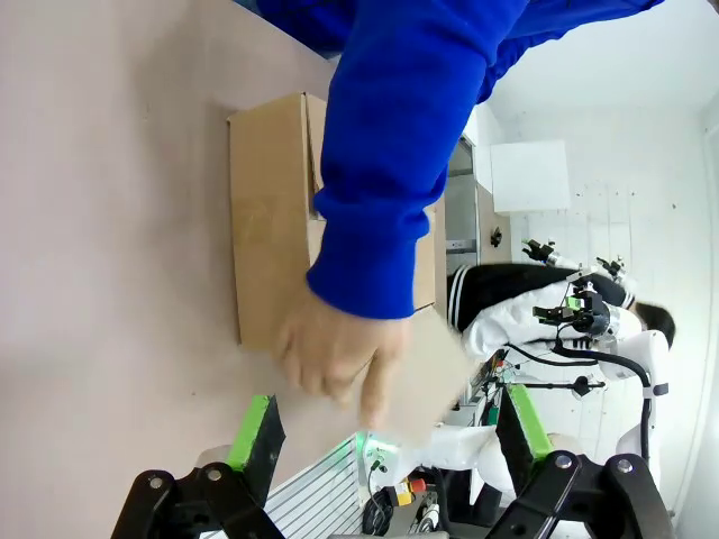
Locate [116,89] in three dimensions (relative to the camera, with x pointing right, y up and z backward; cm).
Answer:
(-20.8, 16.0, -28.1)

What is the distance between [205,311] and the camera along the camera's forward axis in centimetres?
38.1

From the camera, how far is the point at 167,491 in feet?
0.281

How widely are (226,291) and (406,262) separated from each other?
203 millimetres

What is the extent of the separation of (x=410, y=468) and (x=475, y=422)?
1064mm

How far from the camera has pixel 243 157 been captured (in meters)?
0.391

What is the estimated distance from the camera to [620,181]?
242.5 cm

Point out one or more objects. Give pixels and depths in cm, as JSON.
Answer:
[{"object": "box", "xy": [270, 213], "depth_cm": 37.4}]

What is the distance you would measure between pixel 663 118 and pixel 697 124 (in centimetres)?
28.8

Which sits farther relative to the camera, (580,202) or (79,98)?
(580,202)

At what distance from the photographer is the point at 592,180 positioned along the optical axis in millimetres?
2527

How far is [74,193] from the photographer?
25.8 centimetres

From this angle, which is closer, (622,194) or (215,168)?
(215,168)

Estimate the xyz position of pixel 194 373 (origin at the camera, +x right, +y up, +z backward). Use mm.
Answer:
(-159, -95, -366)

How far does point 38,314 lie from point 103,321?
59 mm

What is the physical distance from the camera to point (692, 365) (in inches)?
88.58

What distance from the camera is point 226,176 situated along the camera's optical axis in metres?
0.404

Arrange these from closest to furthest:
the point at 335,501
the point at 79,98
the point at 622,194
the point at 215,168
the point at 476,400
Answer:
the point at 79,98
the point at 215,168
the point at 335,501
the point at 476,400
the point at 622,194
